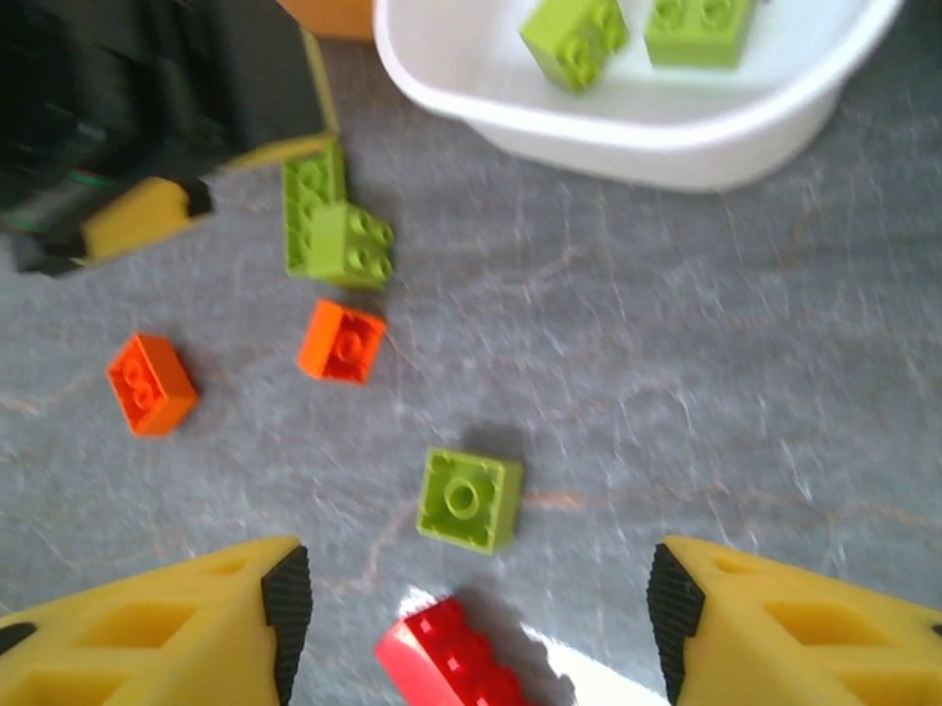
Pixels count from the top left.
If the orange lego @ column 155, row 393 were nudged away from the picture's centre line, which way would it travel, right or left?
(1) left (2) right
(1) left
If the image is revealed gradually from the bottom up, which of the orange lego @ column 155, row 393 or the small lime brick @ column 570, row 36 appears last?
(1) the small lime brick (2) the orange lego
(1) the small lime brick
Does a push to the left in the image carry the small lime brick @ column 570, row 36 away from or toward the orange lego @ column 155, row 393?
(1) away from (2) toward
(2) toward
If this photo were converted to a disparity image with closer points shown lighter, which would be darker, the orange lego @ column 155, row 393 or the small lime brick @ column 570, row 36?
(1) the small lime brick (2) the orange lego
(2) the orange lego
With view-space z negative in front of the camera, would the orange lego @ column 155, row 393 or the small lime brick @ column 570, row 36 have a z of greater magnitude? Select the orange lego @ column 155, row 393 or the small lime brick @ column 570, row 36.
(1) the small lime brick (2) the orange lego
(2) the orange lego
